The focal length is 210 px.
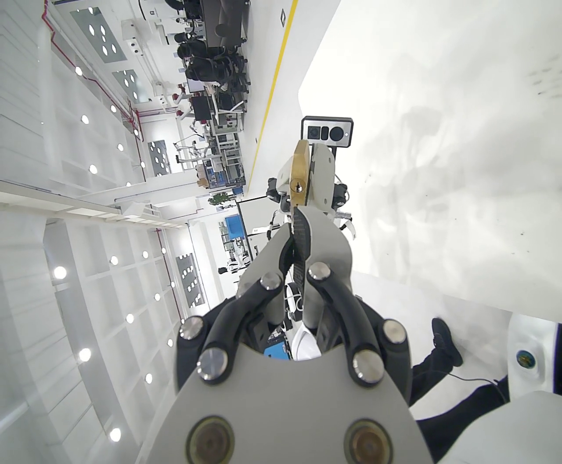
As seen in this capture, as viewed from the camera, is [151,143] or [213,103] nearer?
[213,103]

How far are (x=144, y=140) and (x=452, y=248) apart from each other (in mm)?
7603

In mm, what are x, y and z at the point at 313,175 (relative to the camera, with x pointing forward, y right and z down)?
(173, 23, -37)

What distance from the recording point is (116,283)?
4004mm

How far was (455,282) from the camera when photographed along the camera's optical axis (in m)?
0.339

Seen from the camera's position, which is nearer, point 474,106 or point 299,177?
point 299,177

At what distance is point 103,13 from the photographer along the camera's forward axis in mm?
3400

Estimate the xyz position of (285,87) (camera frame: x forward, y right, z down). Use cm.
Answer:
(242.4, -0.8, -156.5)

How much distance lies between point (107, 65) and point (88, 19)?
112.6 centimetres

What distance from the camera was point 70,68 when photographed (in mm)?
3509

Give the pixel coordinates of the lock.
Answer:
[300, 173]

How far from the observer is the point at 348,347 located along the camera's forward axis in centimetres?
6.4

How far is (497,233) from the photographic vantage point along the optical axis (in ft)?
0.854

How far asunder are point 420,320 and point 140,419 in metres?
5.068

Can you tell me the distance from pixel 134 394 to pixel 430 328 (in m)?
5.017

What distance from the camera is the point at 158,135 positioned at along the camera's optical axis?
602.6 centimetres

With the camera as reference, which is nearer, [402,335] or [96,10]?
[402,335]

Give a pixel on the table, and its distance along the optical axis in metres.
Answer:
(439, 132), 0.298 metres

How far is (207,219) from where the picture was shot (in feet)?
21.002
